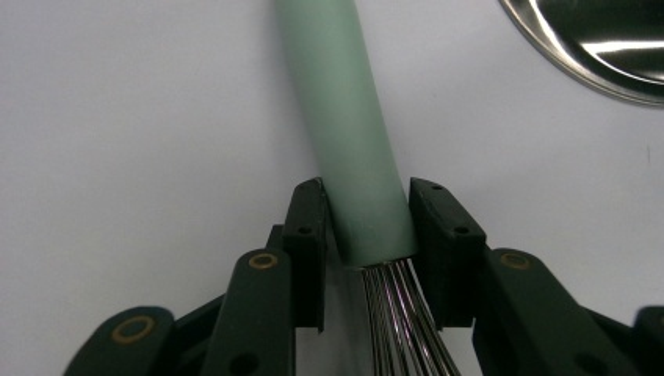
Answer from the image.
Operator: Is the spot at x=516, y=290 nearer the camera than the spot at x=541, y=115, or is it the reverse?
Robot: the spot at x=516, y=290
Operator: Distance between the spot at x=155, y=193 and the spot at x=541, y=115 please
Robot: 13.8 centimetres
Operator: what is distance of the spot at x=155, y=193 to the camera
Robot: 10.7 centimetres
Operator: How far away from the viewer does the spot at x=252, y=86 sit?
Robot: 11.5 centimetres
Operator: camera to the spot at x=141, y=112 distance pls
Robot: 11.0 centimetres
